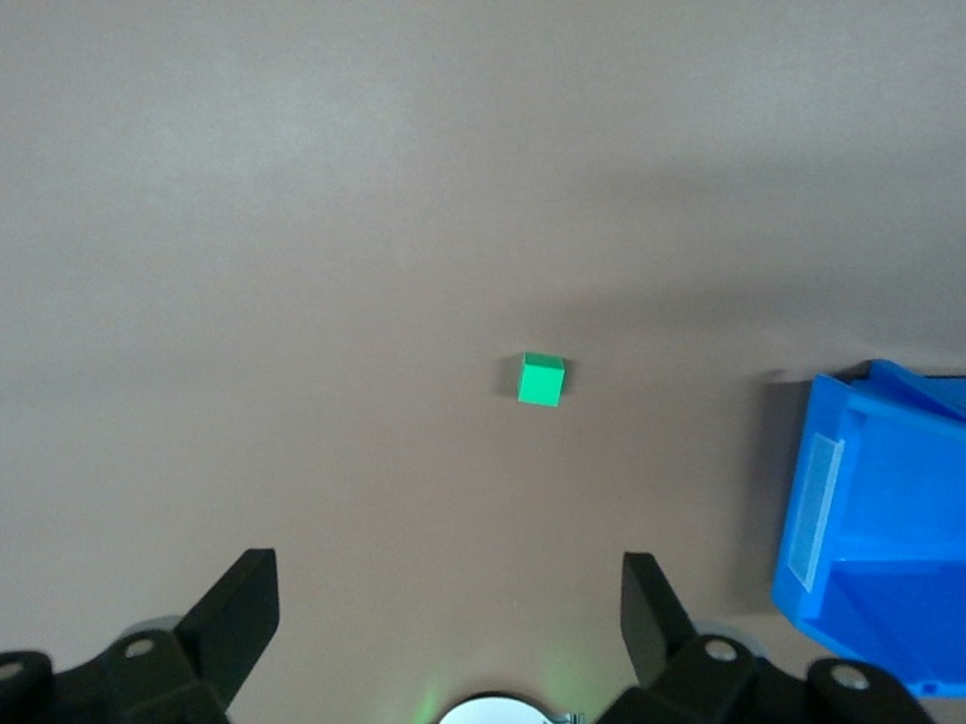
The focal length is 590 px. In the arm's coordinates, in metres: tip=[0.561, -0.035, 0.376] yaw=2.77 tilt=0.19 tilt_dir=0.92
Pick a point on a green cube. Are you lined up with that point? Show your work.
Green cube: at (541, 373)
Going straight down, the gripper lands at: (496, 328)
Error right in the image ≈ 0.039 m
Error up in the image ≈ -0.036 m
Image right, in the arm's axes = (cos(yaw), sin(yaw)) = (cos(2.77), sin(2.77)) = (-0.932, 0.363)
Image up, in the arm's axes = (-sin(yaw), cos(yaw)) = (-0.363, -0.932)
Move = error right × image right + error up × image up = 0.039 × (-0.932, 0.363) + (-0.036) × (-0.363, -0.932) = (-0.023, 0.048) m
New position = tip + move = (0.561, -0.035) + (-0.023, 0.048) = (0.538, 0.013) m
Length of the move = √((-0.023)² + 0.048²) = 0.053 m
Lined up (within 0.02 m)? 0.053 ≥ 0.02, so no
